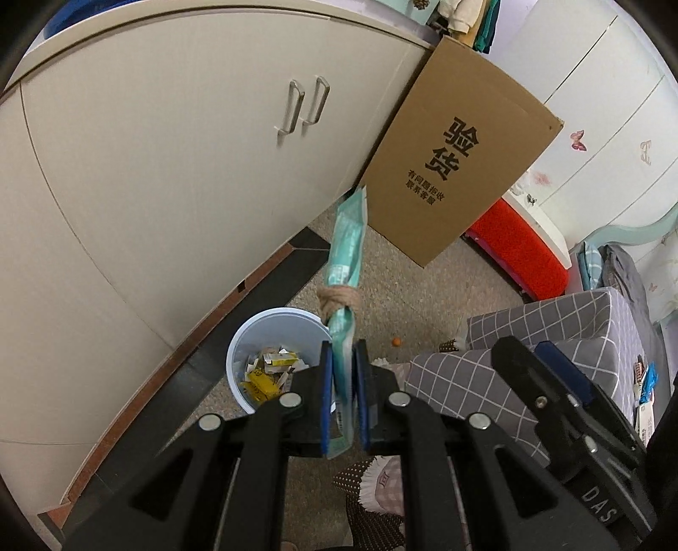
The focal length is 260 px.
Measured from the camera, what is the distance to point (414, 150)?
0.781 meters

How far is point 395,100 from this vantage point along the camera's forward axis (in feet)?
2.238

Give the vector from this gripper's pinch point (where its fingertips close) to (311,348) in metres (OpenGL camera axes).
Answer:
(-0.076, -0.127, -0.505)

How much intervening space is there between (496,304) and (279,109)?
1310 mm

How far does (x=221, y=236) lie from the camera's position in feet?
1.527

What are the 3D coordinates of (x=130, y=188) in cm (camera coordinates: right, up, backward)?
(-23.3, 10.5, -20.2)

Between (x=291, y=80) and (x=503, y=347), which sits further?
(x=291, y=80)

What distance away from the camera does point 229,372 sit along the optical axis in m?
0.436

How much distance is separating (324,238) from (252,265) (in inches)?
14.18

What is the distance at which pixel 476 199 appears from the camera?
2.570 ft

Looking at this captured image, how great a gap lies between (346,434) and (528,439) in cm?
24.9

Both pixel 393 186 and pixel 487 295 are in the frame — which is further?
pixel 487 295

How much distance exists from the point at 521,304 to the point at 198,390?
1.633m

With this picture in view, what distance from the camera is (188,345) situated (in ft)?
2.091

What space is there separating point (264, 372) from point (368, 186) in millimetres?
776

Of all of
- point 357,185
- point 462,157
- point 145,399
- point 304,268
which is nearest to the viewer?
point 145,399

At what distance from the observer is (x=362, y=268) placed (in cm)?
99.5

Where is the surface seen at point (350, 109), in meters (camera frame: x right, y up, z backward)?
(0.020, 0.410, -0.513)

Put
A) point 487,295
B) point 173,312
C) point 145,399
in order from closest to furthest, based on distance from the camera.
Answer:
1. point 173,312
2. point 145,399
3. point 487,295

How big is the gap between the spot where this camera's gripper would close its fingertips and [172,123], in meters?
0.282

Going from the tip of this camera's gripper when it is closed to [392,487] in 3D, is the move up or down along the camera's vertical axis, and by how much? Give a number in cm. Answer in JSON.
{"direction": "down", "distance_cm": 26.1}

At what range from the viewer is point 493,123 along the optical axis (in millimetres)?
567

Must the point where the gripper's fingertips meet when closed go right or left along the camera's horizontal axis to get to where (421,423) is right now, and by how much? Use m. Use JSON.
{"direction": "right", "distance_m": 0.024}

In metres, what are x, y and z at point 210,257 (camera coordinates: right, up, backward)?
(-0.266, 0.052, -0.479)

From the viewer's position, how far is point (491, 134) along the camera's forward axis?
595 millimetres

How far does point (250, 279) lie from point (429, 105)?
796 mm
